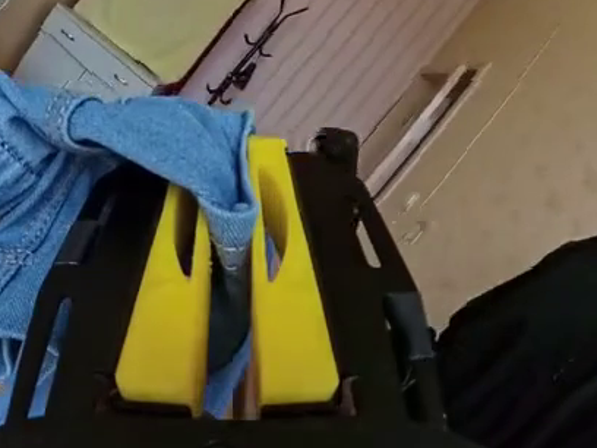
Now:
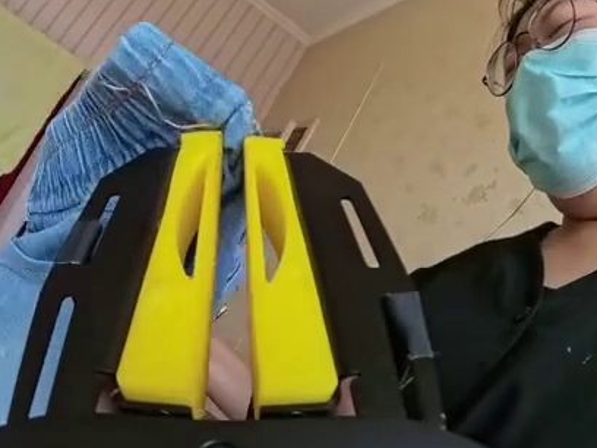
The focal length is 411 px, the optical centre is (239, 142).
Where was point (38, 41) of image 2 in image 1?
out of view
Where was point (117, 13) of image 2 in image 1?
out of view
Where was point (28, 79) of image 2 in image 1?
out of view
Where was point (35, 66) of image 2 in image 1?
out of view
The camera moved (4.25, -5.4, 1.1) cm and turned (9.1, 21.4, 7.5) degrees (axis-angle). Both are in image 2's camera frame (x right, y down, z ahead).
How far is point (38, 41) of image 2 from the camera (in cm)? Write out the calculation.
In image 1: out of view, so can't triangulate
Depth ≈ 263.4 cm
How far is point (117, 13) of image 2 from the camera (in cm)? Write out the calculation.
In image 1: out of view, so can't triangulate
Depth ≈ 324.6 cm
